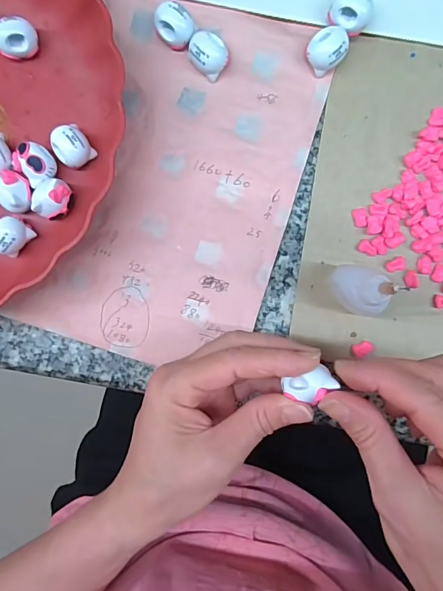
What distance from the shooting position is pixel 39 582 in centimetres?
23.5

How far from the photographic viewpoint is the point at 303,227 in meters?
0.28

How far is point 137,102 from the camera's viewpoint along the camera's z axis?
28.5 cm

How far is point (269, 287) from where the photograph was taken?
283 millimetres

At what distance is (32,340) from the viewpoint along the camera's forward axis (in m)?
0.29

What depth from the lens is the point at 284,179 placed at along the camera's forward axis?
0.28m

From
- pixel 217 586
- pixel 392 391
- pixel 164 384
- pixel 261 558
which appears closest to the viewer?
pixel 392 391

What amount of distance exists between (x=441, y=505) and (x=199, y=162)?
0.23 meters

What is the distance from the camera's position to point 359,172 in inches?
10.99

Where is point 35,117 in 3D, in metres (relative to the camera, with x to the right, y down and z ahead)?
(-0.126, -0.120, 0.287)

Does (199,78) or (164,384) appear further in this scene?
(199,78)

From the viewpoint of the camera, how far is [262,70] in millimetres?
283

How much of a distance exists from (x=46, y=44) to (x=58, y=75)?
0.076ft

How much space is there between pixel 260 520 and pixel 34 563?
158 millimetres

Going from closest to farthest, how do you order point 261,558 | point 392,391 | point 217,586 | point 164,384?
point 392,391 < point 164,384 < point 217,586 < point 261,558

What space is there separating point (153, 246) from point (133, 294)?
3.5 centimetres

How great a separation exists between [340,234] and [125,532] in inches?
8.52

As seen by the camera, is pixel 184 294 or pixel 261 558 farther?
pixel 261 558

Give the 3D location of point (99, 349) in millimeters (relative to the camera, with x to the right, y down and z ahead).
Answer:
(-83, 37, 288)

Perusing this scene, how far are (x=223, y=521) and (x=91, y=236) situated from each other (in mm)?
231

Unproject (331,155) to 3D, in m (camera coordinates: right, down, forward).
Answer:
(0.073, -0.093, 0.281)

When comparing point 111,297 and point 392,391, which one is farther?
point 111,297

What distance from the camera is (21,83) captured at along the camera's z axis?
28.8 centimetres
